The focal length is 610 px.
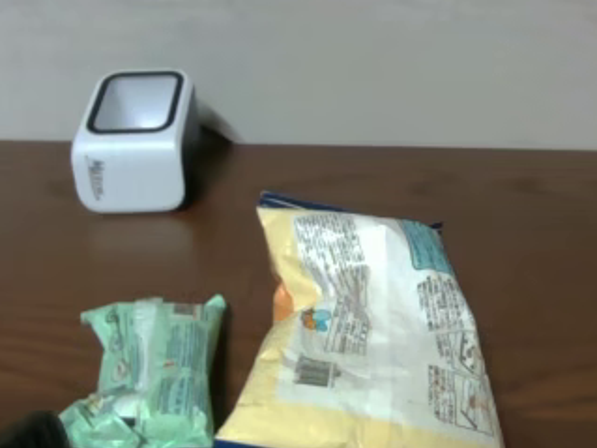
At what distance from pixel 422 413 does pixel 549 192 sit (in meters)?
0.316

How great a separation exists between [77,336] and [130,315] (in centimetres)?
5.6

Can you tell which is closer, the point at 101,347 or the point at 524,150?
the point at 101,347

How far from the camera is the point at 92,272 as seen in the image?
0.447 meters

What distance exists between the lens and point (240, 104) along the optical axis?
24.31 inches

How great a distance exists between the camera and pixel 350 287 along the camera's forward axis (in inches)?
13.16

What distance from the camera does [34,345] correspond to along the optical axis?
0.384 m

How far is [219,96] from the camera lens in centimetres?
61.8

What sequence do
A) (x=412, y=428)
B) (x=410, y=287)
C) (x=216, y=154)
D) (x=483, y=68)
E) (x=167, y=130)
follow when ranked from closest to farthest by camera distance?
(x=412, y=428), (x=410, y=287), (x=167, y=130), (x=483, y=68), (x=216, y=154)

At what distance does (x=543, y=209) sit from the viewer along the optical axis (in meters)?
0.476

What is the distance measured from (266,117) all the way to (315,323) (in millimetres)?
355

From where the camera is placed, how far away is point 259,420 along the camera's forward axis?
24.2cm

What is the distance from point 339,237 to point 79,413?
164mm

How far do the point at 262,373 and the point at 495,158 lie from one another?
0.382m

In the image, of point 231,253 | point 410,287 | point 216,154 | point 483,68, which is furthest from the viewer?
point 216,154

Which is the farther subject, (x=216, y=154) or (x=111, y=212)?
(x=216, y=154)

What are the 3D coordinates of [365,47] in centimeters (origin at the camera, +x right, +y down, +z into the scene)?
(6.4, -16.3, 56.4)

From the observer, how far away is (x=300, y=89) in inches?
23.51

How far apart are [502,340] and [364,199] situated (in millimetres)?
199

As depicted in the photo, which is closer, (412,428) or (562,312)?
(412,428)

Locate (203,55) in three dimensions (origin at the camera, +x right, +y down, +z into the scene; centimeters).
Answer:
(-8.9, -16.1, 59.9)

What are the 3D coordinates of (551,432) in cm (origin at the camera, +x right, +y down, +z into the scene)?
(12.5, 10.3, 28.6)

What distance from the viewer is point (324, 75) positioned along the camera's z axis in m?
0.586
